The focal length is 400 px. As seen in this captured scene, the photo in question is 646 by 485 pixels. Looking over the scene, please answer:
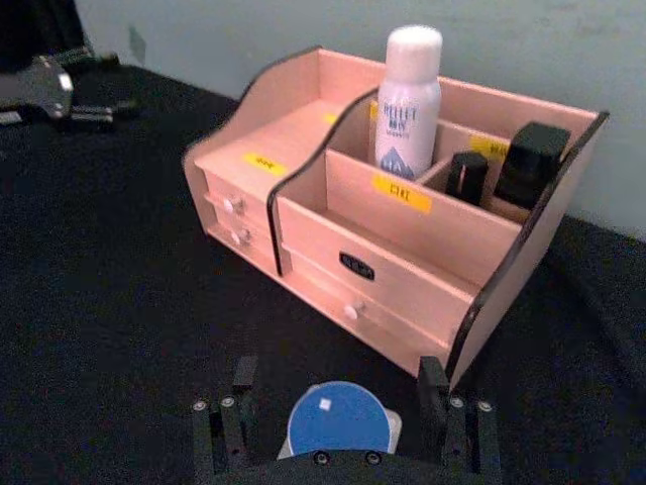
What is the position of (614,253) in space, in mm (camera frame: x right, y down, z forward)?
(271, 9, 363)

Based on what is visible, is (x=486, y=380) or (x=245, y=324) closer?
(x=486, y=380)

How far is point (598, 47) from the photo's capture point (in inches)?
13.01

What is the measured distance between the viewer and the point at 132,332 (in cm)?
32.7

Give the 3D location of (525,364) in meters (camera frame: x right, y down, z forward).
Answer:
(0.148, 0.088, 0.285)

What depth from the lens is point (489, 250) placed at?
10.32 inches

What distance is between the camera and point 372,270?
0.870ft

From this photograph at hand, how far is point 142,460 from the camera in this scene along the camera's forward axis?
0.253 meters

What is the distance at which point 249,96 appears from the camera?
14.89 inches

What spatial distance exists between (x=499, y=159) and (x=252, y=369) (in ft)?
0.763

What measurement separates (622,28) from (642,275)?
204 millimetres

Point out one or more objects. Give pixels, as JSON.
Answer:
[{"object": "blue lid", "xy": [338, 418]}]

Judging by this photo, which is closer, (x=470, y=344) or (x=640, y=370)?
(x=470, y=344)

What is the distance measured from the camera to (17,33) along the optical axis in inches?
31.85

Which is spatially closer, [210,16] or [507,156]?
[507,156]

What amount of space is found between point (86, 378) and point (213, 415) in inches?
8.73

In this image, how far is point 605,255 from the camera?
36.1 centimetres

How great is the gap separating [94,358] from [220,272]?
12.2 centimetres
